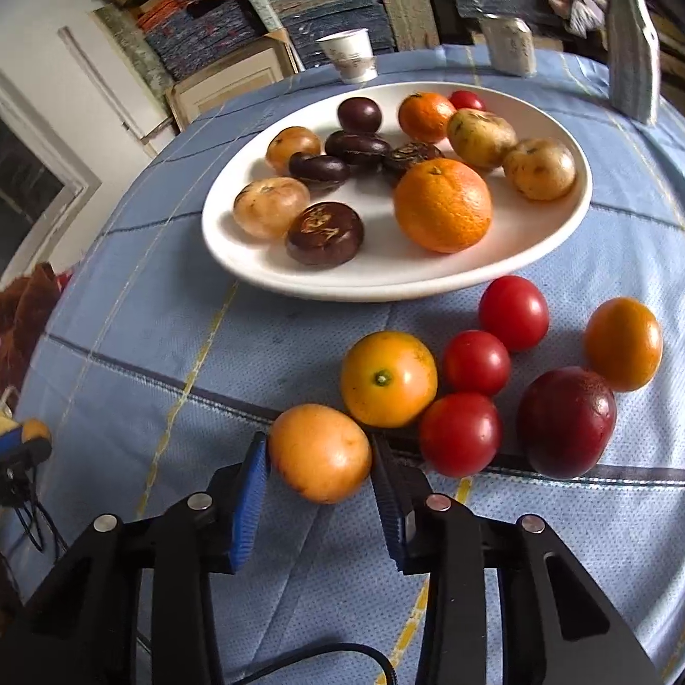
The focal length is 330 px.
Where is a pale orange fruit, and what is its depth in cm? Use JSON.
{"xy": [322, 454], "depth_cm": 10.0}
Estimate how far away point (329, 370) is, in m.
0.152
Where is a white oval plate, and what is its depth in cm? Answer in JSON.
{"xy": [372, 287], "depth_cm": 11.7}
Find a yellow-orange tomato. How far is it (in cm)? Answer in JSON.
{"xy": [389, 378], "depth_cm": 10.4}
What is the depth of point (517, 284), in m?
0.106
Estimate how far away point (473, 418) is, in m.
0.096
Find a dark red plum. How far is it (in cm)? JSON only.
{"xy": [565, 422], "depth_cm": 7.9}
